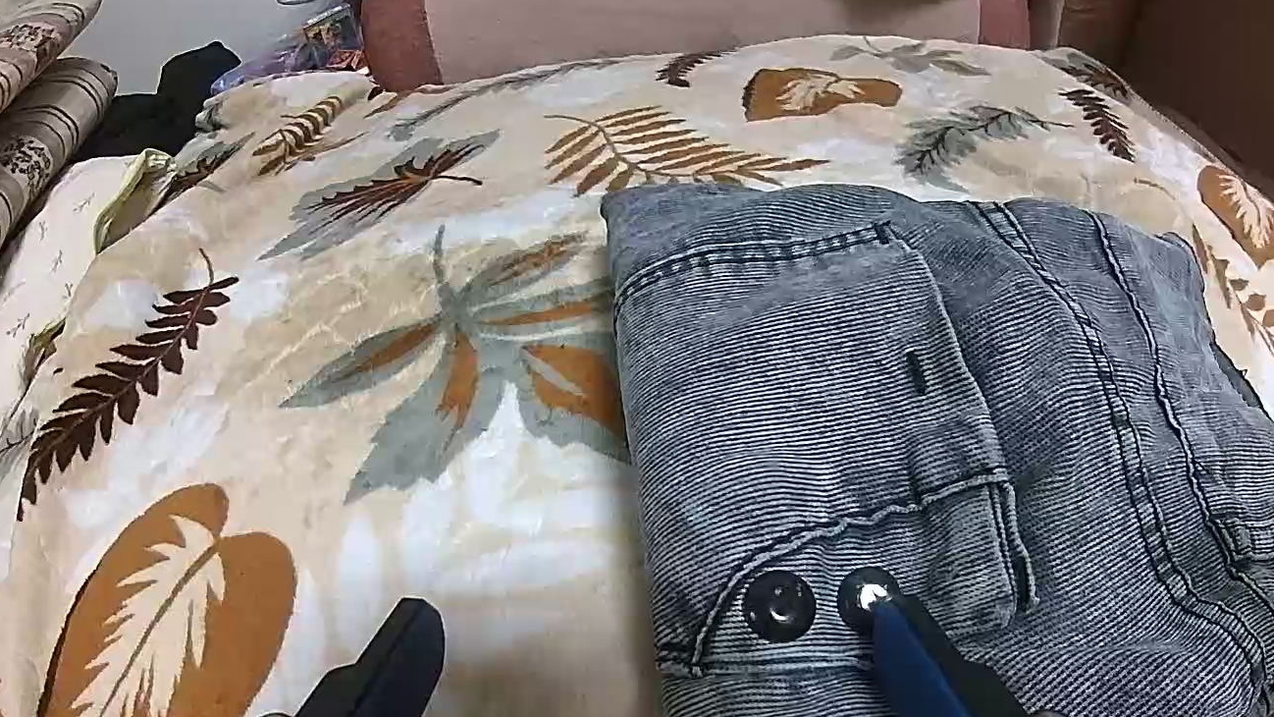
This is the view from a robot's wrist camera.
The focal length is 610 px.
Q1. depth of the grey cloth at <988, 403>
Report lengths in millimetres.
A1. Roughly 125 mm from the viewpoint.

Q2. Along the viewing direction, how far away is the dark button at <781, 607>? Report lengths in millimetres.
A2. About 111 mm.

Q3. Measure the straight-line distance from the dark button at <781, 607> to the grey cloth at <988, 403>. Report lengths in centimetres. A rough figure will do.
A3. 7 cm or so.

